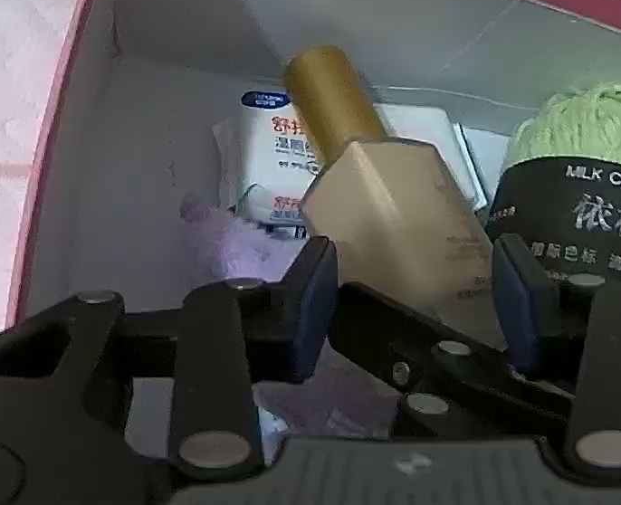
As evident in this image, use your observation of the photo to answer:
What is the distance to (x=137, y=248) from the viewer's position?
221 mm

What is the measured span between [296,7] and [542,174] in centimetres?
10.0

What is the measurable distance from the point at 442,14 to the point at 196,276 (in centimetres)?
11.6

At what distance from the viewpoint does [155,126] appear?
0.23 meters

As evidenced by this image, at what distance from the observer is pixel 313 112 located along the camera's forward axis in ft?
0.66

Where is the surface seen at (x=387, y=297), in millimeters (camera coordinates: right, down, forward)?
(16, 10, 143)

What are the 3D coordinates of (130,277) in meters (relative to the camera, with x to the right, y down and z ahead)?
(-0.059, 0.010, 0.218)

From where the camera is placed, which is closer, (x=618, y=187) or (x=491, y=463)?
(x=491, y=463)

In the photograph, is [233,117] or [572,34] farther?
[233,117]

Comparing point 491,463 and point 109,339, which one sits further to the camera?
point 109,339

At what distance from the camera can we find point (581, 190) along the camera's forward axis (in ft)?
0.69

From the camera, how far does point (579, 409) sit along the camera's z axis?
0.07m

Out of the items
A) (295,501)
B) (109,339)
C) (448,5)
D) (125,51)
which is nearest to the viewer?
(295,501)

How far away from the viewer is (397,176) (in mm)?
162

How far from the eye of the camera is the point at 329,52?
0.677 feet

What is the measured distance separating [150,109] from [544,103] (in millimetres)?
147

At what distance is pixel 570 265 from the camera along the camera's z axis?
204 millimetres

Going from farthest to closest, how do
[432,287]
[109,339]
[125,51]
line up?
[125,51] → [432,287] → [109,339]

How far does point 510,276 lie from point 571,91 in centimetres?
14.1

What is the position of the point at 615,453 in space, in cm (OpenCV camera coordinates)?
(3.0, 2.2, 6.3)

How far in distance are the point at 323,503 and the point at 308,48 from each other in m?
0.17

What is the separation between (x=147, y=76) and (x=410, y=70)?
0.312 ft

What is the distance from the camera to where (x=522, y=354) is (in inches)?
4.26
